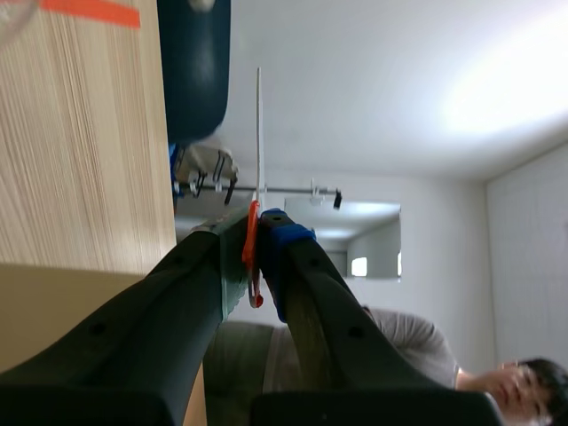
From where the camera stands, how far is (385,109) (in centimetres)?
171.0

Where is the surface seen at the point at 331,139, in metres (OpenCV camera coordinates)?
(0.251, -0.425, 2.074)

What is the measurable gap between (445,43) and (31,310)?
4.765 ft

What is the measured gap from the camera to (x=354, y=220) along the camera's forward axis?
2.65 metres

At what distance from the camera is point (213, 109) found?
57.3cm

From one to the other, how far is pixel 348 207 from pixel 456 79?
4.136 ft

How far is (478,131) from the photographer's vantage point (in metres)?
1.86

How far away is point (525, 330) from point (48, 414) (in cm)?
265.8

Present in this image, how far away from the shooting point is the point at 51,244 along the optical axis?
26.6 cm

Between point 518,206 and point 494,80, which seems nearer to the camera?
point 494,80

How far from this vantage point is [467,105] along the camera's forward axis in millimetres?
1631

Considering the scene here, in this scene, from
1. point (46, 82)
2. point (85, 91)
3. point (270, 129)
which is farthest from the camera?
point (270, 129)

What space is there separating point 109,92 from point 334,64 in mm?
1231

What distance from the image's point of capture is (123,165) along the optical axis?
38.0cm

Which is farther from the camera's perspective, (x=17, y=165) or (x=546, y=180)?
(x=546, y=180)

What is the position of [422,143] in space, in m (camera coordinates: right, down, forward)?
(0.783, -0.400, 2.042)

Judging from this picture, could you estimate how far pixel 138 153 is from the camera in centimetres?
41.6

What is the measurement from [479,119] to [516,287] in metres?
1.18

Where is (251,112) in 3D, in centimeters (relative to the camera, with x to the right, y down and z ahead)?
(-19.6, -51.2, 180.2)

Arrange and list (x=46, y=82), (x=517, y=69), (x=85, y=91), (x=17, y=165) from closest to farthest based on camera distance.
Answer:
(x=17, y=165) < (x=46, y=82) < (x=85, y=91) < (x=517, y=69)

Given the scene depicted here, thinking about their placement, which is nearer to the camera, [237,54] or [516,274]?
[237,54]

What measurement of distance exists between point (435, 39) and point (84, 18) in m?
1.27

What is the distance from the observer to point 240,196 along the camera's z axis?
2428 millimetres
